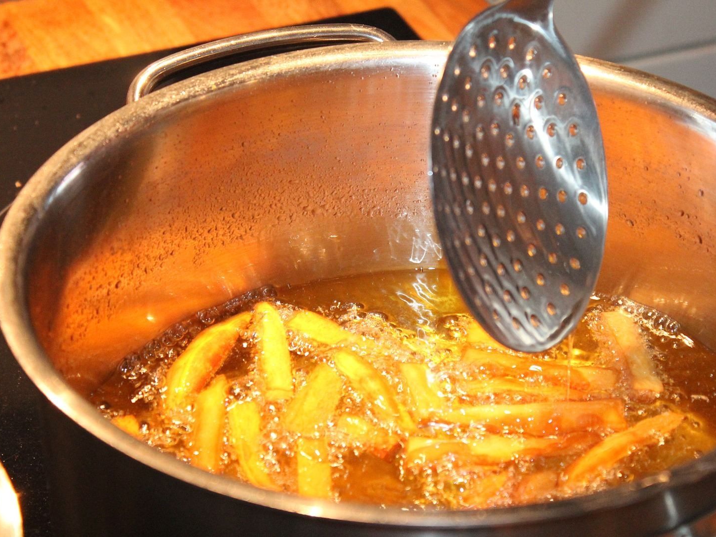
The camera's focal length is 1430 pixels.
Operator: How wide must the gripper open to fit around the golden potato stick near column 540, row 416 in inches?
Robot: 0.4 inches.
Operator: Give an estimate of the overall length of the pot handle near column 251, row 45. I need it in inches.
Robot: 3.8 inches.
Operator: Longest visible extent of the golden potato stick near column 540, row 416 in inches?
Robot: 2.5 inches.
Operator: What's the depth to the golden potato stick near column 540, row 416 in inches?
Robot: 19.1 inches.
